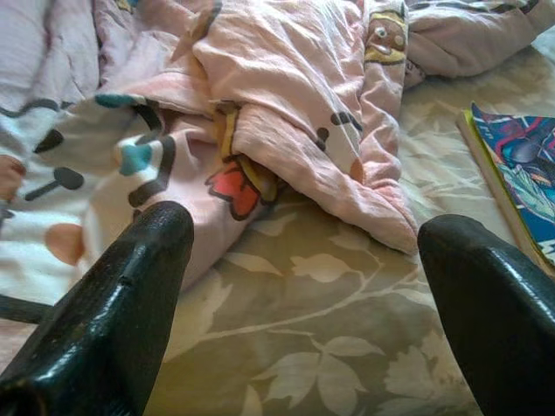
| range to the spot at pixel (413, 336) | 250mm |
| range to the spot at pixel (188, 343) | 231mm |
| range to the spot at pixel (253, 148) | 251mm |
